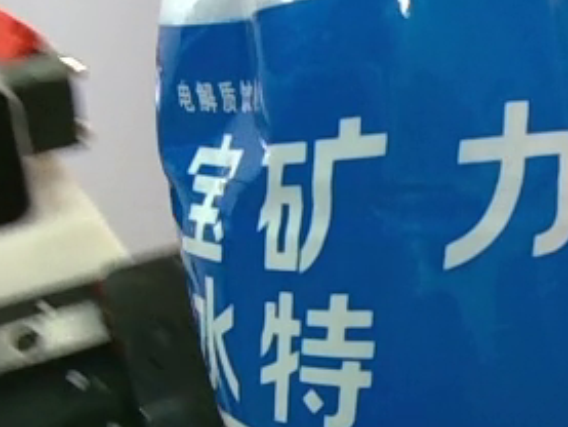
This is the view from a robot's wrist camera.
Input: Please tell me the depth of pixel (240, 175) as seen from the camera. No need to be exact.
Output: 83 mm
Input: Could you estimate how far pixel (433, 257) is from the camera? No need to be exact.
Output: 74 mm
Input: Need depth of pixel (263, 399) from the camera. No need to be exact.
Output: 84 mm
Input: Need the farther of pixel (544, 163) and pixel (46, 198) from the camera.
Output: pixel (46, 198)
